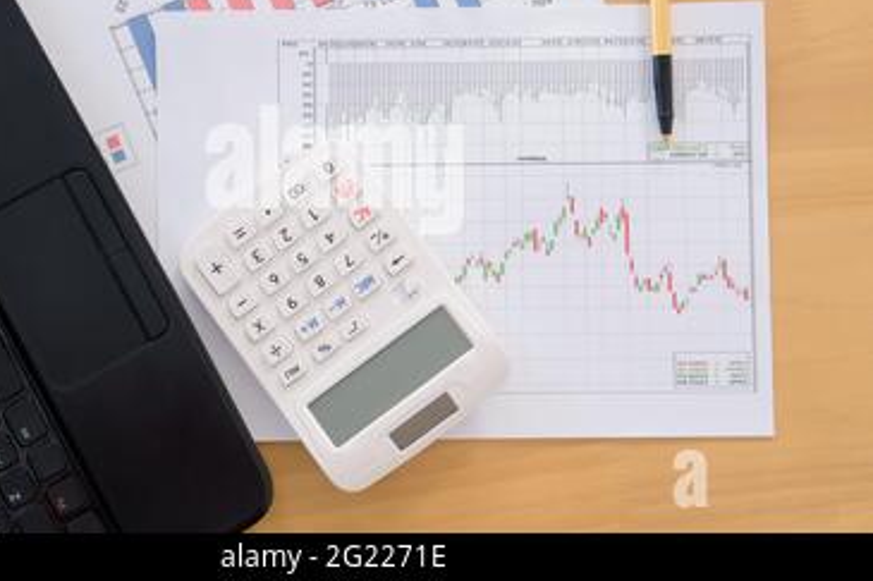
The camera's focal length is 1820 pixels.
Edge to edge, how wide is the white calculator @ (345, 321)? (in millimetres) About 102 mm, judging by the image.
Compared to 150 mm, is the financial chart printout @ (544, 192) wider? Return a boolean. true
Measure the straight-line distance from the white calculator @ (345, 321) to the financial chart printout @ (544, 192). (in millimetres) Around 118 mm, point to point.
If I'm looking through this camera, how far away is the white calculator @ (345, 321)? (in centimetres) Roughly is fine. 86 cm, roughly.
